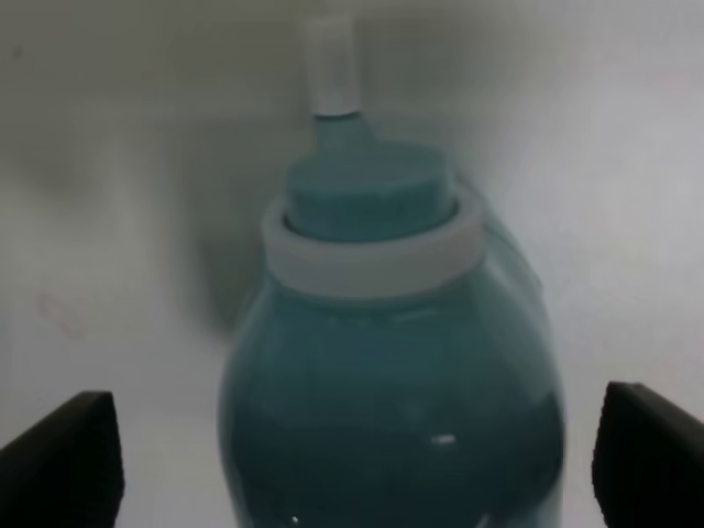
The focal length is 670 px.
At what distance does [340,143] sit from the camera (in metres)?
0.159

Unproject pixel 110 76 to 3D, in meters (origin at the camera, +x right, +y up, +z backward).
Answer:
(-0.057, 0.044, -0.158)

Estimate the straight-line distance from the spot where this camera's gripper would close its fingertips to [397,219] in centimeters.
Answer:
5.4

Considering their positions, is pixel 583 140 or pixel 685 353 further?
pixel 685 353

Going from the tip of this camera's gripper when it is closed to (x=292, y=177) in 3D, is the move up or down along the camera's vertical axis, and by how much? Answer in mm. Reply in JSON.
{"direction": "up", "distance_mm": 51}

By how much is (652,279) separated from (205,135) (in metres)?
0.115

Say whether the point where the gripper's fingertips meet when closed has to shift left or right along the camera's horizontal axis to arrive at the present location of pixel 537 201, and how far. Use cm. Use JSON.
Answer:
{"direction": "right", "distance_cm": 4.1}

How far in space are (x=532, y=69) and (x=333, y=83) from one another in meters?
0.045

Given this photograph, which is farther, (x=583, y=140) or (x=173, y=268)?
(x=173, y=268)

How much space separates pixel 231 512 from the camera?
8.32 inches

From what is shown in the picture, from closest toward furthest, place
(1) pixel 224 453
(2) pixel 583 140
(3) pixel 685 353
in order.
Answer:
(2) pixel 583 140, (3) pixel 685 353, (1) pixel 224 453

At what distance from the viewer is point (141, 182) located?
16.8 centimetres

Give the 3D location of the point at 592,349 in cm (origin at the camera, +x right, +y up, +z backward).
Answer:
(6.2, -2.2, -17.7)

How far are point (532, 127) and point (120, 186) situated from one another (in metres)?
0.101

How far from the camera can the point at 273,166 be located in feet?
0.534

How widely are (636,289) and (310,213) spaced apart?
83 mm

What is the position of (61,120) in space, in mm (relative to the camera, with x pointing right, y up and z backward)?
(-71, 35, -163)

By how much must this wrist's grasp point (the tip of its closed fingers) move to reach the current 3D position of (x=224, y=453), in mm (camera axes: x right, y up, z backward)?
(-41, -26, -79)

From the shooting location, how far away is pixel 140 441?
202mm

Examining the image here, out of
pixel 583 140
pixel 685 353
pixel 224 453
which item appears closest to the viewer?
pixel 583 140

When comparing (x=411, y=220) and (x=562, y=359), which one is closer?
(x=411, y=220)

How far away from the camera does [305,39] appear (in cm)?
15.1

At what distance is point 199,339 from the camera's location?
0.185m

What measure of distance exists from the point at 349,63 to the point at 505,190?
0.047 metres

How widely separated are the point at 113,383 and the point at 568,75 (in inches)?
5.75

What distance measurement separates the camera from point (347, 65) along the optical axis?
152 mm

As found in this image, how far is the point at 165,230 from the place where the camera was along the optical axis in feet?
0.565
